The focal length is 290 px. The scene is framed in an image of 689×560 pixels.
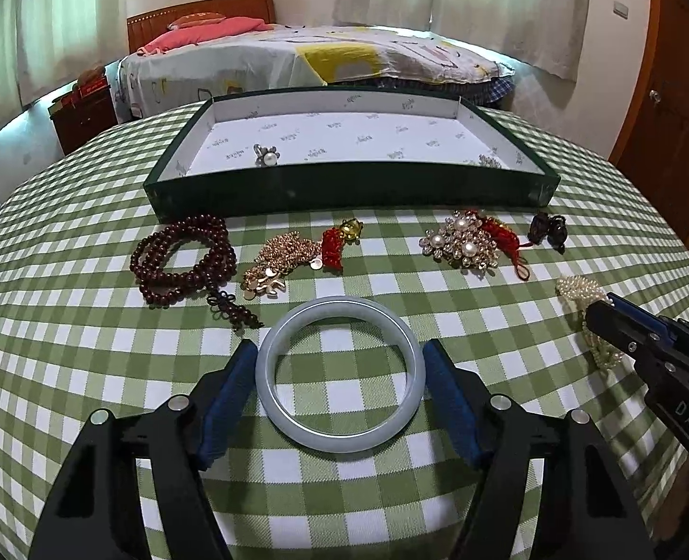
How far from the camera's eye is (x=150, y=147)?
0.895ft

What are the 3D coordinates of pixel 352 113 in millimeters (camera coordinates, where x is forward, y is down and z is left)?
(325, -207, -10)

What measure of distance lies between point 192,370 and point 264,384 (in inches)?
1.56

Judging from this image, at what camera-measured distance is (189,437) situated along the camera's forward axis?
0.204 feet

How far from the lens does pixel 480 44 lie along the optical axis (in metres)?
1.09

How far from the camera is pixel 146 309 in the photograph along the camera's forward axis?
13.7cm

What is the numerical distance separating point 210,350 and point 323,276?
0.07m

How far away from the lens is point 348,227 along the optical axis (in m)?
0.18

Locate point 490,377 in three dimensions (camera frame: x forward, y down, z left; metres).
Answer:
(0.124, 0.048, -0.070)

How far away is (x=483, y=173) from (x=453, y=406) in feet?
0.56

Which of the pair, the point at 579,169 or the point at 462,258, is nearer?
the point at 462,258

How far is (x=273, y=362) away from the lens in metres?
0.12

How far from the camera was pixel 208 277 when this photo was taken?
0.15m

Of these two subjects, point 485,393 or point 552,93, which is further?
point 552,93

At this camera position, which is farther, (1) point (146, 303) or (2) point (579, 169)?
(2) point (579, 169)

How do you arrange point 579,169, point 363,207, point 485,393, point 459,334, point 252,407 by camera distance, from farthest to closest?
point 579,169, point 363,207, point 459,334, point 252,407, point 485,393

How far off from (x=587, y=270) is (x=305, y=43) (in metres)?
0.67

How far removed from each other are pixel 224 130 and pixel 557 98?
1732 mm

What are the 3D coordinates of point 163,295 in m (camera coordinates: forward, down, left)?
(0.138, 0.009, 0.099)

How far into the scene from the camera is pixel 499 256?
0.18 metres

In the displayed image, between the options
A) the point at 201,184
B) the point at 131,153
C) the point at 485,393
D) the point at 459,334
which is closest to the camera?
the point at 485,393

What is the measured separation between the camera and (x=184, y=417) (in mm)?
66

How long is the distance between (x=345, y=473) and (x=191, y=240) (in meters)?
0.16
